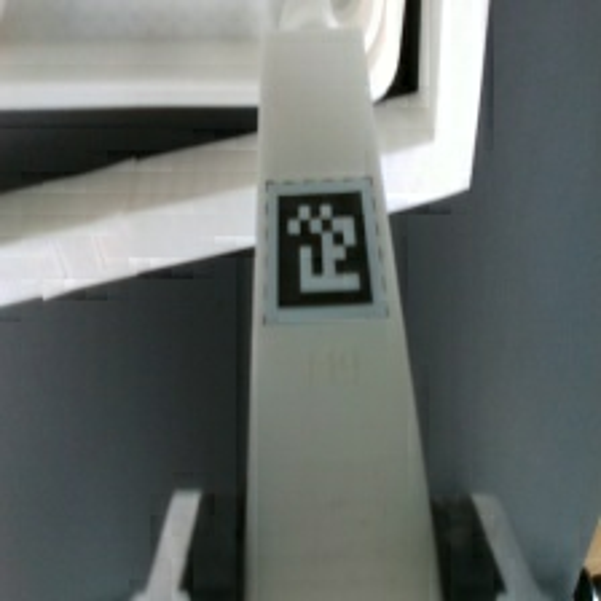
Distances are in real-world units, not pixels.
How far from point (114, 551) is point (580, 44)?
38.8 centimetres

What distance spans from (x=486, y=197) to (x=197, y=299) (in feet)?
0.592

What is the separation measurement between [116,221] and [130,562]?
224 millimetres

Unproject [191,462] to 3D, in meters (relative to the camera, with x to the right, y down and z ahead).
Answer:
(-0.086, 0.072, 0.325)

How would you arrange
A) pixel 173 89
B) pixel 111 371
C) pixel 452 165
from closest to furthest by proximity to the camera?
pixel 173 89, pixel 452 165, pixel 111 371

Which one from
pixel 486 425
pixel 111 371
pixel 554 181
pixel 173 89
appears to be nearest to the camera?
pixel 173 89

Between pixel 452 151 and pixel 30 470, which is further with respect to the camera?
pixel 30 470

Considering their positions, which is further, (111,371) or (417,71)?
(111,371)

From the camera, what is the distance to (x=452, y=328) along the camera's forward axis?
29.1cm

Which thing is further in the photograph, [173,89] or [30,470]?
[30,470]

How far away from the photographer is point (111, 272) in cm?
21.9

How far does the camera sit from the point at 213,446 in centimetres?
32.0

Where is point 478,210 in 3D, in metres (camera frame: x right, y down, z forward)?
(0.105, -0.029, 0.257)

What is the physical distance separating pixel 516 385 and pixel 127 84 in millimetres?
284

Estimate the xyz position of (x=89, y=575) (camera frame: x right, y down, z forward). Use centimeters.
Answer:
(-18.6, 13.7, 36.9)

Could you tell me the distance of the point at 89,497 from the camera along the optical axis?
33.0cm

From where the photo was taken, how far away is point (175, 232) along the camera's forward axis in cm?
21.3

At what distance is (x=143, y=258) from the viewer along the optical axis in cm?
21.7

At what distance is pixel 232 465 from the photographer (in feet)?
1.082

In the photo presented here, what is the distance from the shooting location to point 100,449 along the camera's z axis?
31.1 centimetres

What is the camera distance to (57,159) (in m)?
0.225

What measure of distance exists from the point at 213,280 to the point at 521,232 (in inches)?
7.61

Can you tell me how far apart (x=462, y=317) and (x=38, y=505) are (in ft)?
1.068
